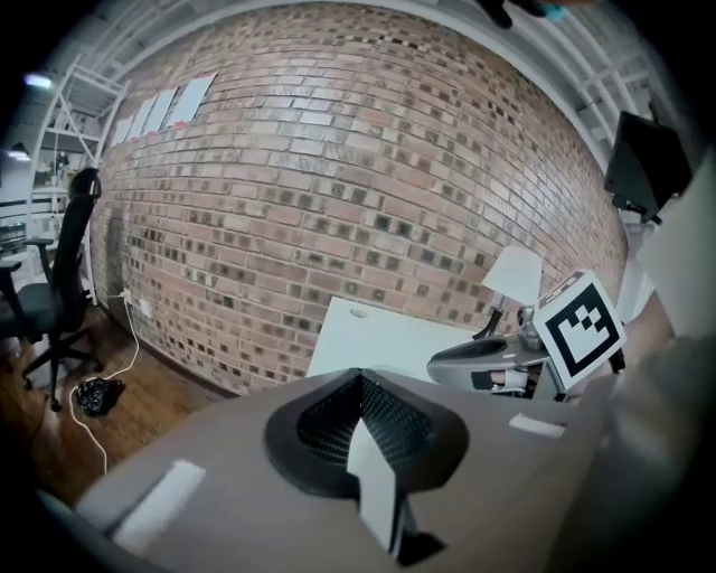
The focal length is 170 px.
The surface at [426, 403] lies at roughly 0.056 m from the camera.
In this image, the depth of the surface at [465, 249] is roughly 0.548 m.
The surface at [434, 285] and the surface at [255, 163] sit about 0.762 m from each other.
The surface at [255, 163] sits 0.448 m from the camera.
Measured from the camera, the closer of the surface at [377, 138] and the surface at [470, 271] is the surface at [377, 138].
Between the surface at [434, 285] and the surface at [398, 402], the one that comes first in depth is the surface at [398, 402].
The 3D distance between the surface at [398, 402] and the surface at [470, 271] comes to 0.662 m.
In the real scene, the surface at [465, 249] and the surface at [377, 138] are separated by 0.492 m, point to point.
